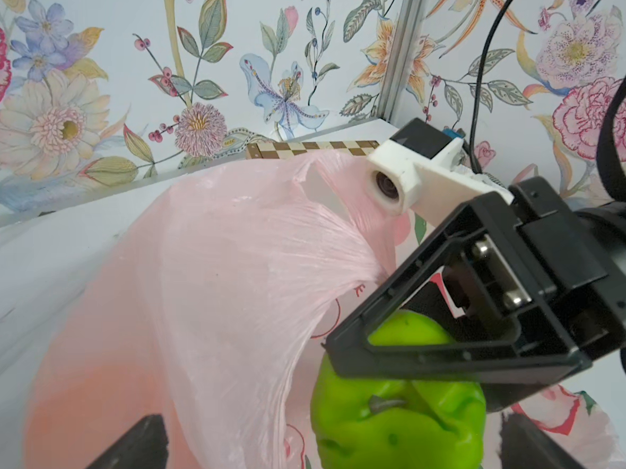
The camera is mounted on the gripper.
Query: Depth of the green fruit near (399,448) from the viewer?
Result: ~116 millimeters
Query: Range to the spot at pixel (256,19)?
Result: ~563 millimeters
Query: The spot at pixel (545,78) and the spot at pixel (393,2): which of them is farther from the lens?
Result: the spot at pixel (393,2)
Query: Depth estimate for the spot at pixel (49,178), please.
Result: ~475 millimeters
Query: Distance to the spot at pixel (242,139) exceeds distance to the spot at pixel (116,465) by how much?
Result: ~579 millimeters
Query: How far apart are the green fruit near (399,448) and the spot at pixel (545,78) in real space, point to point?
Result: ~713 millimeters
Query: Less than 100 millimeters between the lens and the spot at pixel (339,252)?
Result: no
